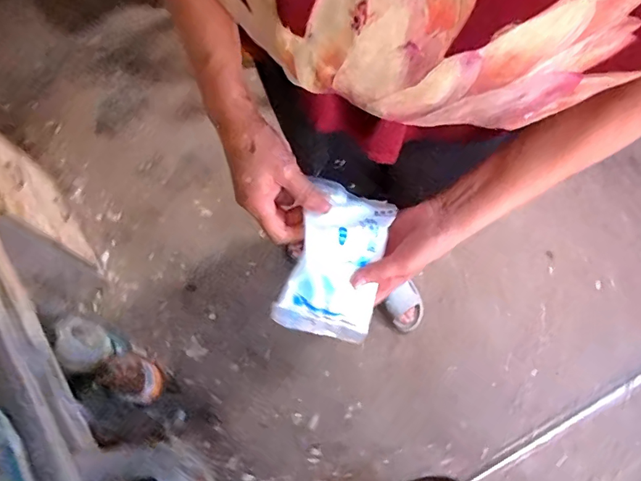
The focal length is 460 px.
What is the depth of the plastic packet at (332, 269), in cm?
49.8
